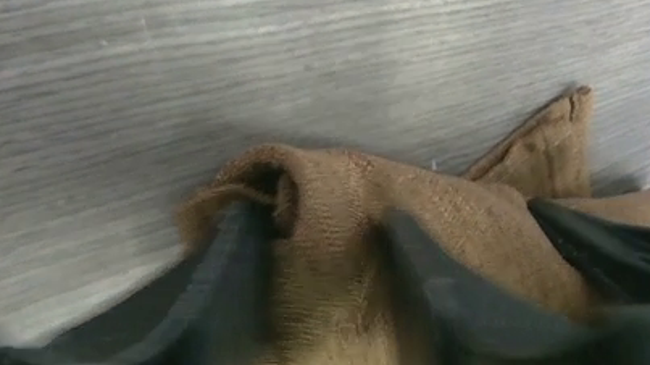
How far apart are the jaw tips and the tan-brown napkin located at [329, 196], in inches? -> About 0.4 inches.
